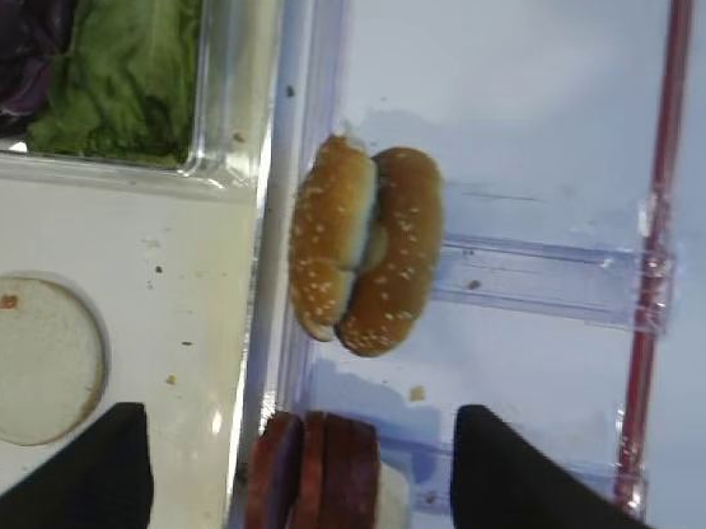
1. If this image were displayed mirrored, would the lettuce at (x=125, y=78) show up on the left or right half?
Right.
2. To drag the red strip away from the lettuce, should I pull it leftward in the picture?
No.
3. Would turning the camera right reduce the error in centring the red strip?
Yes.
4. If this picture were rotated 90 degrees clockwise, which of the lettuce or the red strip would be further left?
The red strip.
